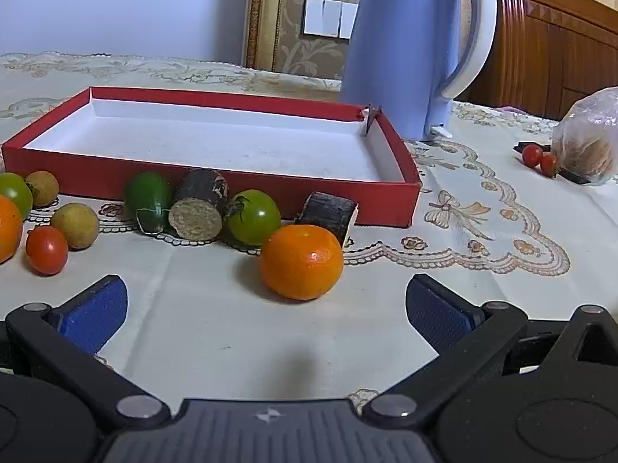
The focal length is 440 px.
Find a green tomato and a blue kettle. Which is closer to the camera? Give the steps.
Green tomato: at (254, 217), depth: about 25.4 cm
Blue kettle: at (405, 68), depth: about 46.6 cm
Comparison: 25.4 < 46.6
Closer to the camera: green tomato
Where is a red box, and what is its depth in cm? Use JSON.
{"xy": [289, 149], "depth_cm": 41.5}
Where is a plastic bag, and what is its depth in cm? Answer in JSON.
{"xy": [595, 138], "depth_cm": 38.8}
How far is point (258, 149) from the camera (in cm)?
40.8
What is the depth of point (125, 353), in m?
0.175
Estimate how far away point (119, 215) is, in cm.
28.3
